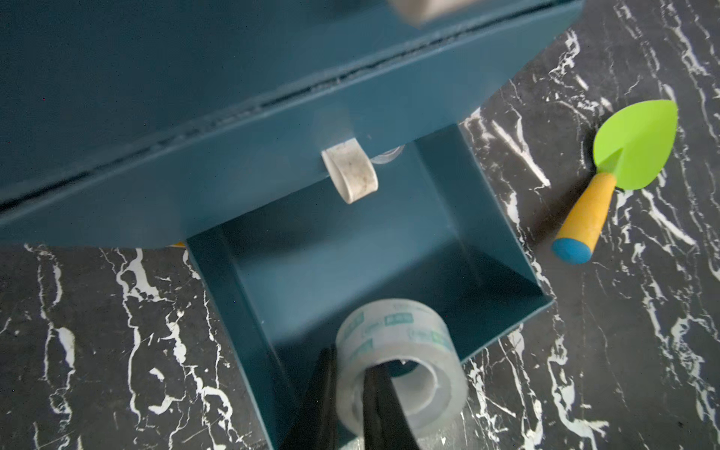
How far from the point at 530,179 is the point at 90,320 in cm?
38.1

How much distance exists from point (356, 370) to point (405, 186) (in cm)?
16.3

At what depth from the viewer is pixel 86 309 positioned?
0.593 ft

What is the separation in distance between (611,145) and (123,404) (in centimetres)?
47.3

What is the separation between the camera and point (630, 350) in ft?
0.763

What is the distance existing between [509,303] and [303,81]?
0.629 feet

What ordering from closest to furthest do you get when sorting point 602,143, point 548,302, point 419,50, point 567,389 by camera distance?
point 419,50, point 548,302, point 567,389, point 602,143

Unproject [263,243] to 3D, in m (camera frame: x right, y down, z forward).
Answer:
(-0.070, 0.018, 0.200)

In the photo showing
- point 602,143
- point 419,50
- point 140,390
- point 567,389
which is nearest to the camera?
point 419,50

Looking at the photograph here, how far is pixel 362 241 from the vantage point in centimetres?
21.0

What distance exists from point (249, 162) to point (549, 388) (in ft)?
0.950

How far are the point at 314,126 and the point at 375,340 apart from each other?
0.227 ft

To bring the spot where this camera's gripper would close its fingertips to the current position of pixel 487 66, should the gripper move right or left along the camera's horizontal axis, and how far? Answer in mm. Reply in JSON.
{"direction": "right", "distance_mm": 52}

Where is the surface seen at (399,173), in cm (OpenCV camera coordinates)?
(4.2, -3.8, 22.1)

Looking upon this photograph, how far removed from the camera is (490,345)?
21.6 cm

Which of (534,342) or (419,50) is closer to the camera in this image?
(419,50)

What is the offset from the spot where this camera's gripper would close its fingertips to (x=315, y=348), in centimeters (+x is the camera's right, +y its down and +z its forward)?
(-2.8, 4.3, 10.0)

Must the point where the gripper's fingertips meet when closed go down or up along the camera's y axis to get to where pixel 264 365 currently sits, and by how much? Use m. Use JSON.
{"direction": "down", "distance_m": 0.042}

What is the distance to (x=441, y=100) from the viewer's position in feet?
0.354

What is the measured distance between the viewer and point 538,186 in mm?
243

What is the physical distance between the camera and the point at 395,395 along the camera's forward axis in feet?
0.239

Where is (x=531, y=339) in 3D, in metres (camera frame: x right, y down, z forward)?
(0.159, 0.099, 0.221)

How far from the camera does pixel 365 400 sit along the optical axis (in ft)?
0.247

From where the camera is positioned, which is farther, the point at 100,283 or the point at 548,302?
the point at 100,283

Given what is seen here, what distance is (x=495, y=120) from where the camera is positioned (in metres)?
0.247

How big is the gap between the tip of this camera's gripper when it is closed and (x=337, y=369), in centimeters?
1.3
